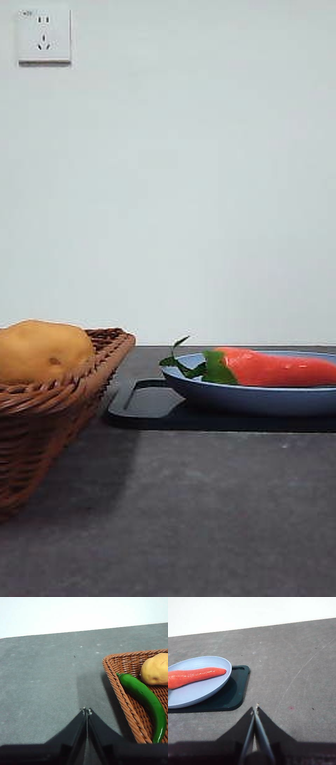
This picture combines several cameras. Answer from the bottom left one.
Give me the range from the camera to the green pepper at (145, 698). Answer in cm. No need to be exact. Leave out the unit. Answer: 26
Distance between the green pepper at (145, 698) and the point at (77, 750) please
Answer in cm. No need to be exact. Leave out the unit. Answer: 21
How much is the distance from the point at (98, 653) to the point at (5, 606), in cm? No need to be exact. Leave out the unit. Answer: 42
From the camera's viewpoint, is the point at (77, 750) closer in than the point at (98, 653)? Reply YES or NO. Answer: YES
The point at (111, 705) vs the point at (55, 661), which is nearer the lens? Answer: point at (111, 705)
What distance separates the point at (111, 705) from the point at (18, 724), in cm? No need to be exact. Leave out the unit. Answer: 17
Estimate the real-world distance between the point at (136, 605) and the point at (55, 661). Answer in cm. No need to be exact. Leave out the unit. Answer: 44
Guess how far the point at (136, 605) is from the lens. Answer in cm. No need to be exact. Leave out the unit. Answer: 66
